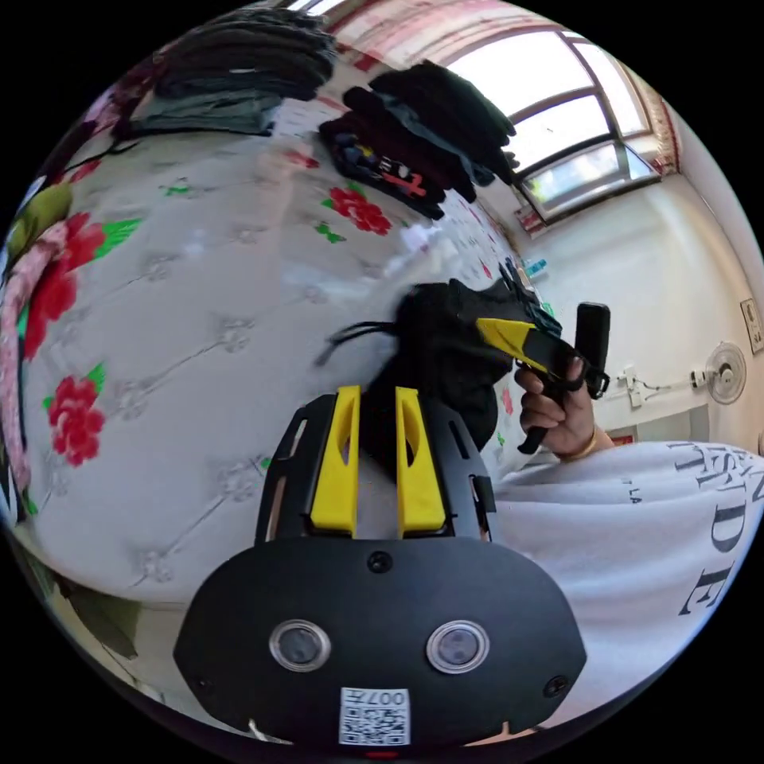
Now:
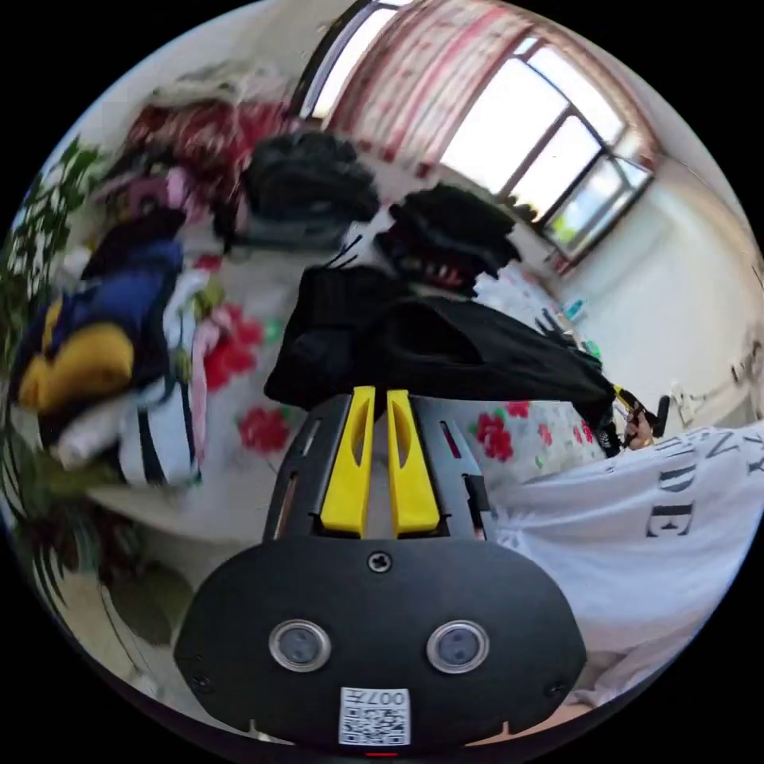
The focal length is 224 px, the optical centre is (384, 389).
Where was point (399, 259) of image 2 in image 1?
[345, 148]
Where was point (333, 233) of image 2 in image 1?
[255, 108]
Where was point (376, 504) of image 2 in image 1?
hidden
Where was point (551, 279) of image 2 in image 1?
[517, 234]
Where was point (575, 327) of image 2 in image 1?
[534, 285]
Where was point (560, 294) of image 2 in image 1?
[523, 251]
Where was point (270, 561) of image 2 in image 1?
on the gripper
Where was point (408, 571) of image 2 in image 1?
on the gripper
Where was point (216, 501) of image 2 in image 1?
out of view
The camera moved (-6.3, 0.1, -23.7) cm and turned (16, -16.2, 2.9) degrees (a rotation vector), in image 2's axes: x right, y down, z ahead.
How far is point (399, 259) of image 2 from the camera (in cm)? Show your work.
Same point in image 1: (345, 148)
Lens distortion: too large to triangulate
Depth by eye ≈ 80.0 cm
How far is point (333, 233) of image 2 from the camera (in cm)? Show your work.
Same point in image 1: (255, 108)
Lens distortion: too large to triangulate
Depth by eye ≈ 66.9 cm
